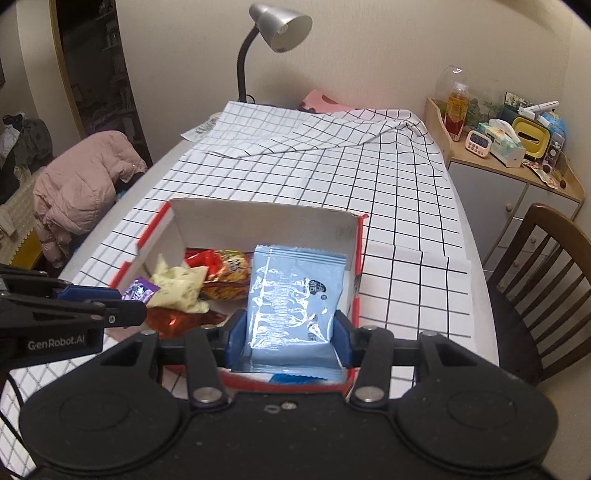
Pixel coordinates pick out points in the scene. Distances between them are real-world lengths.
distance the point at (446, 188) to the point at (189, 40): 41.3 inches
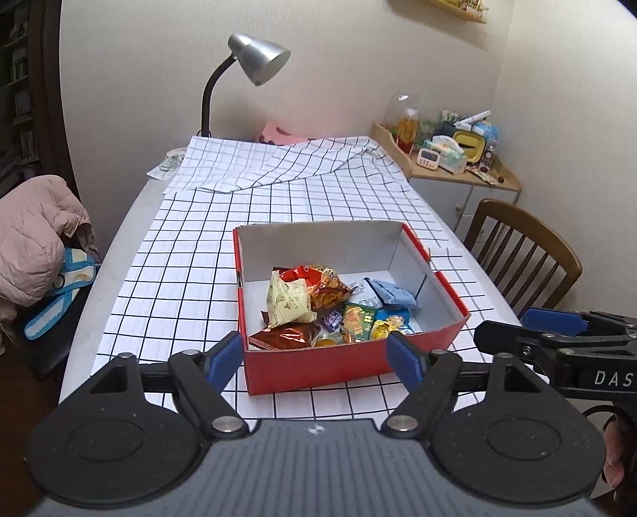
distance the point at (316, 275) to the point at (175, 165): 25.9 inches
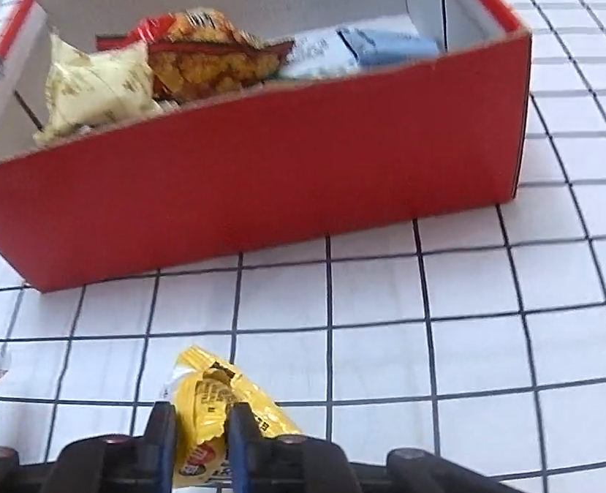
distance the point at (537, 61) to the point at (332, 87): 9.1 inches
